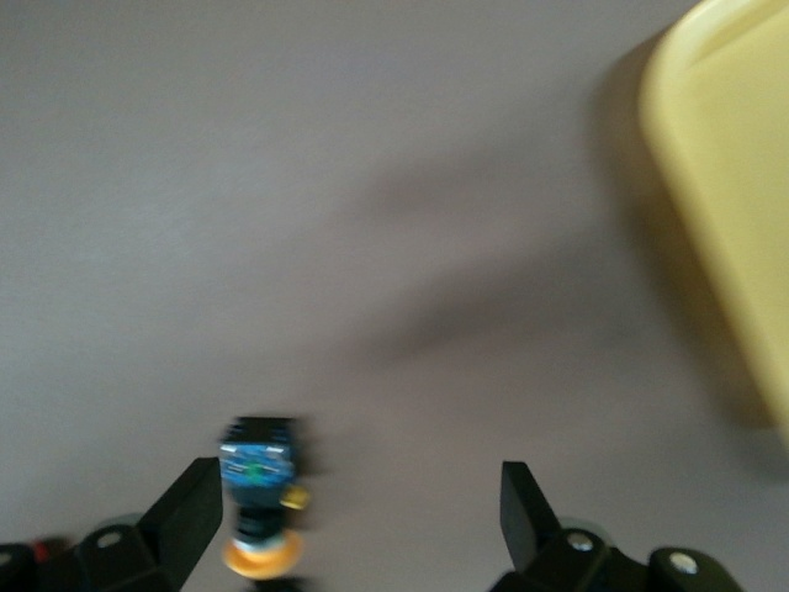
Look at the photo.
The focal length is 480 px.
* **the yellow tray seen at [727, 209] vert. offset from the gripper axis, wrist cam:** Up: 0.095 m
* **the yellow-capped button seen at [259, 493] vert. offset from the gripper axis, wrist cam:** Down: 0.055 m
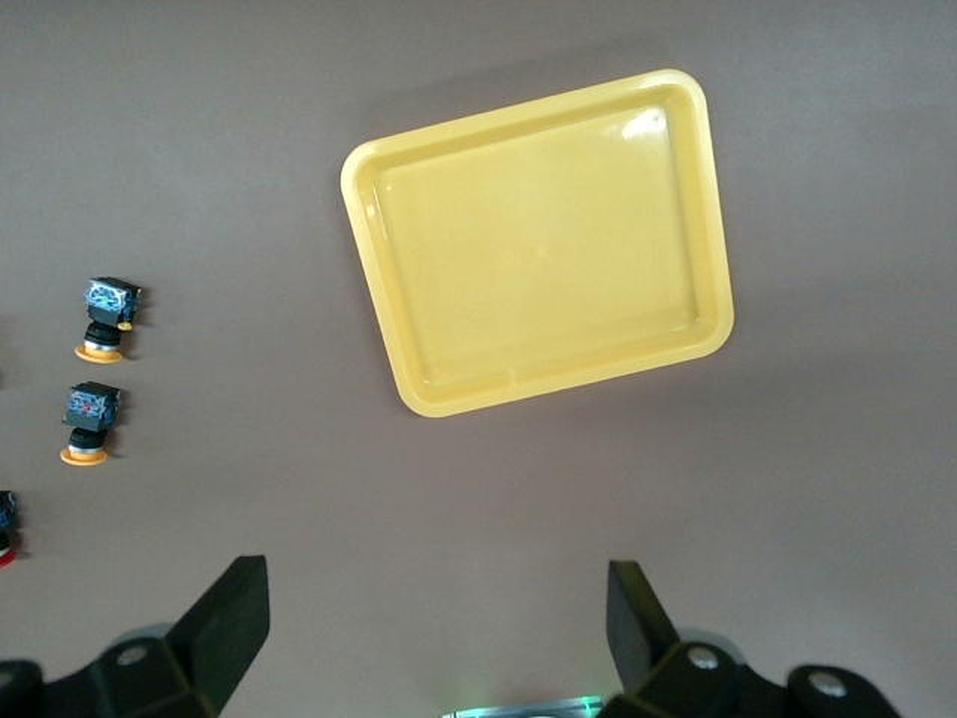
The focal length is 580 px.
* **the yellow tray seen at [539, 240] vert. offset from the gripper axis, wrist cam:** Up: 0.130 m
